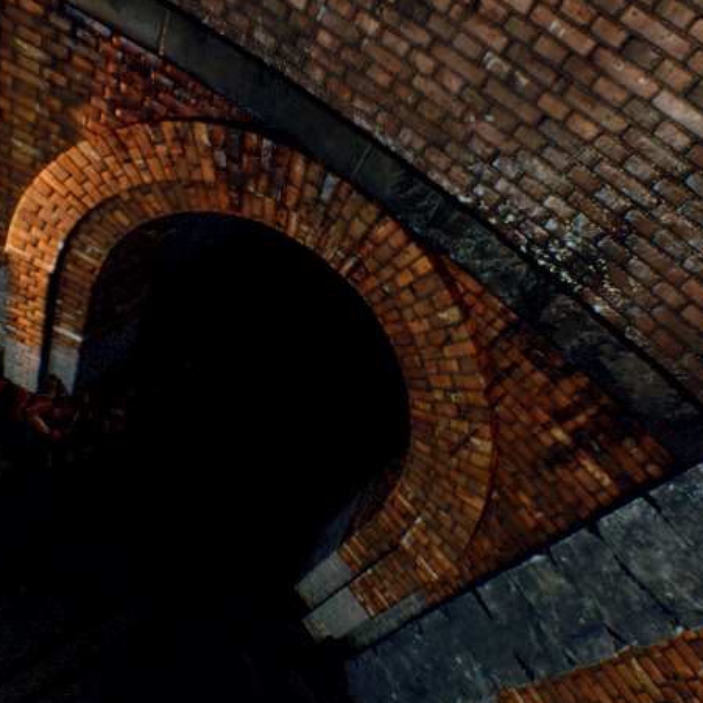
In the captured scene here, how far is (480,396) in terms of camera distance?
125 inches

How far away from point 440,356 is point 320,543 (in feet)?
11.8

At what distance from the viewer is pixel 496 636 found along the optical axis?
3.67m

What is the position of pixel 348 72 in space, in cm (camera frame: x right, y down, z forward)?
(-2, -159, 275)

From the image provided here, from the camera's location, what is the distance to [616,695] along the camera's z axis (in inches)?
131

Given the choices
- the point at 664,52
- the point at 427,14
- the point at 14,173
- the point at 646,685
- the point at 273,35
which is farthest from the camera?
the point at 14,173

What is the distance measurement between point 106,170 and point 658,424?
383cm

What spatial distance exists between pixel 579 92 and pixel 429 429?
2.35m

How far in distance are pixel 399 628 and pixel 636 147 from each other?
4050 millimetres

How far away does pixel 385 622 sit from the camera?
4.80 m

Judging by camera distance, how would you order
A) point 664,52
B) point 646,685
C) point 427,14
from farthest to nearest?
point 646,685
point 427,14
point 664,52

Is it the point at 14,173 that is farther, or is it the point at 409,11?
the point at 14,173

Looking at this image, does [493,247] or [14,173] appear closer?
[493,247]

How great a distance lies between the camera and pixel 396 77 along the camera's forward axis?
8.77ft

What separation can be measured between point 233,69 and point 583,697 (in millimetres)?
4634

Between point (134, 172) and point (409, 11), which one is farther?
point (134, 172)

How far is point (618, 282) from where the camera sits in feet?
8.57

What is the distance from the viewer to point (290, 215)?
11.2ft

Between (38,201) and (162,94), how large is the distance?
4.58 feet

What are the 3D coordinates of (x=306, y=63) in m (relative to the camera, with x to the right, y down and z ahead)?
(-0.26, -1.68, 2.80)

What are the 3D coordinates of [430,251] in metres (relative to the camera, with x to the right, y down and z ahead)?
(0.49, -0.62, 3.04)

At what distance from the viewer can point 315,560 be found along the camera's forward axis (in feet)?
18.3

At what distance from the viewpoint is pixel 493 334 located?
3.13 metres
